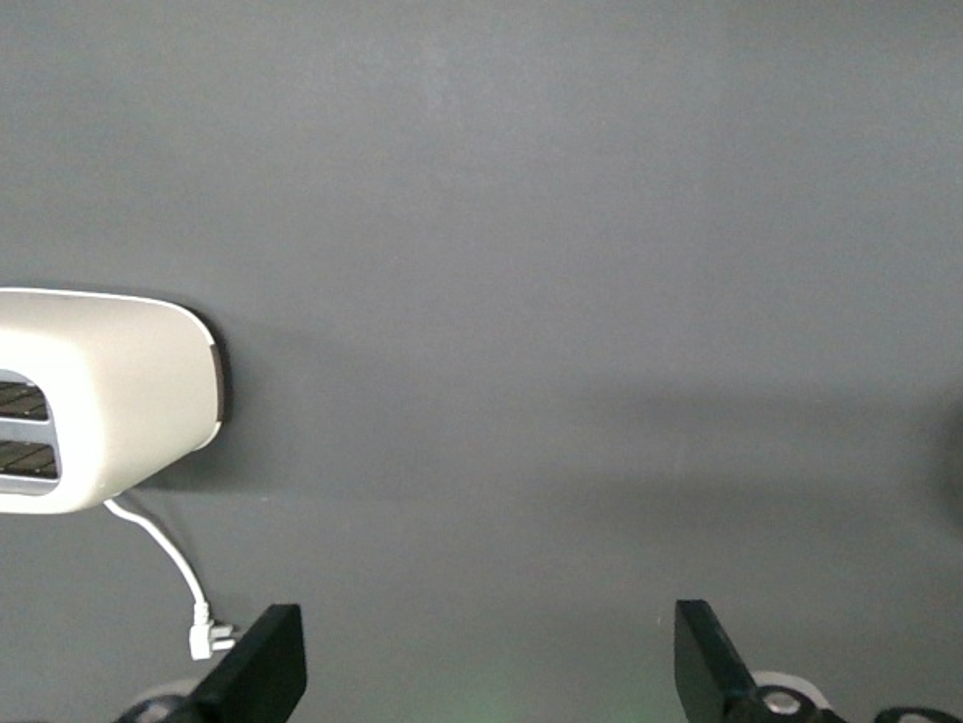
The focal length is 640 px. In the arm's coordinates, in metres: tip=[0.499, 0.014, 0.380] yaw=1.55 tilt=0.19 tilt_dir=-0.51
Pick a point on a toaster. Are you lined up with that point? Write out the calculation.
Toaster: at (101, 404)
Where the gripper would land: (560, 360)
Offset right in the image ≈ -0.288 m
Offset up in the image ≈ 0.003 m
Image right, in the arm's axes = (cos(yaw), sin(yaw)) = (cos(1.55), sin(1.55)) = (0.021, 1.000)
Image up, in the arm's axes = (-sin(yaw), cos(yaw)) = (-1.000, 0.021)
Move = offset right * image right + offset up * image up = -0.288 * (0.021, 1.000) + 0.003 * (-1.000, 0.021) = (-0.009, -0.288) m
New position = tip + move = (0.499, 0.014) + (-0.009, -0.288) = (0.490, -0.274) m
Distance to move = sqrt((-0.009)^2 + (-0.288)^2) = 0.288 m
Lined up (within 0.02 m)? 0.288 >= 0.02, so no
